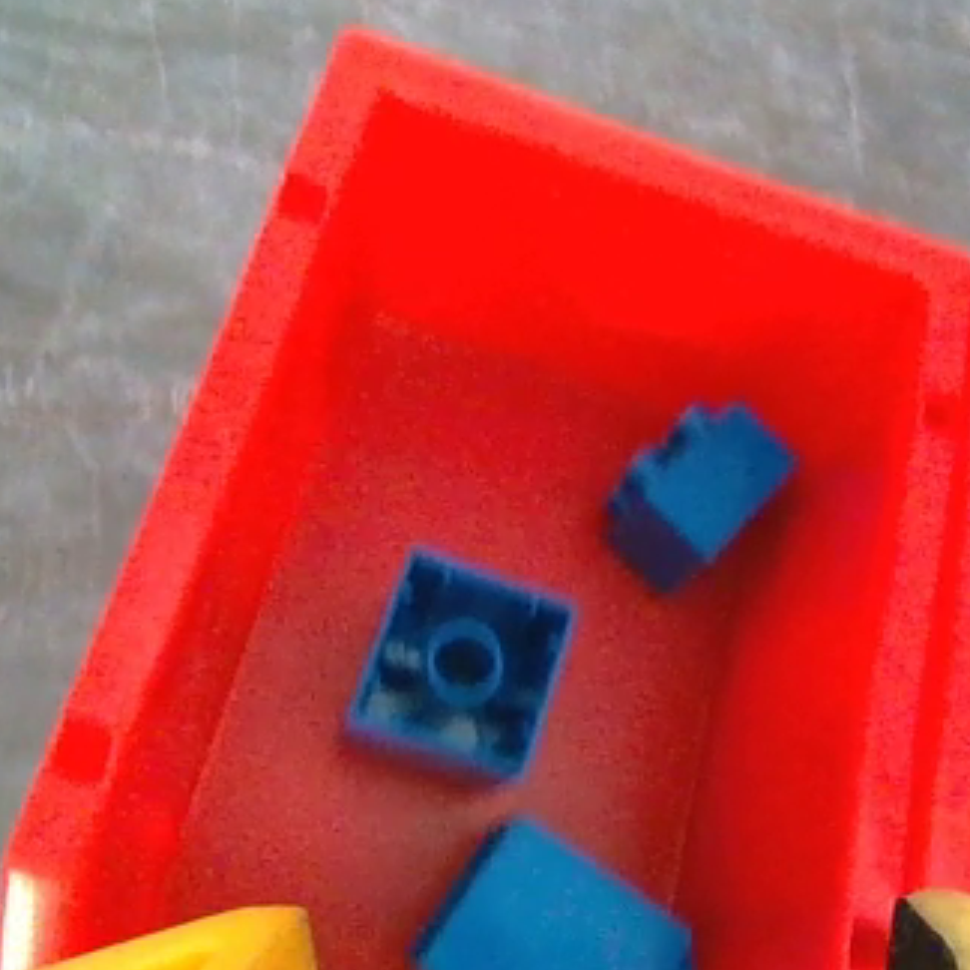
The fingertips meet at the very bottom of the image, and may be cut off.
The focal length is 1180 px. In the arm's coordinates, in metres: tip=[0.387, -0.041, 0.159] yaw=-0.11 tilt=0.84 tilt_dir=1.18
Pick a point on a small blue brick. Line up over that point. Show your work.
Small blue brick: pixel (546, 947)
Where the gripper would land: (397, 952)
Error right in the image ~ 0.024 m
Error up in the image ~ 0.002 m
Image right, in the arm's axes = (cos(yaw), sin(yaw)) = (cos(-0.11), sin(-0.11)) = (0.994, -0.110)
Image up, in the arm's axes = (-sin(yaw), cos(yaw)) = (0.110, 0.994)
Move = error right * image right + error up * image up = 0.024 * (0.994, -0.110) + 0.002 * (0.110, 0.994) = (0.024, -0.001) m
Goal = tip + move = (0.387, -0.041) + (0.024, -0.001) = (0.411, -0.042) m
Distance to move = sqrt(0.024**2 + (-0.001)**2) = 0.024 m
Lined up to begin with (within 0.02 m)? 0.024 >= 0.02, so no
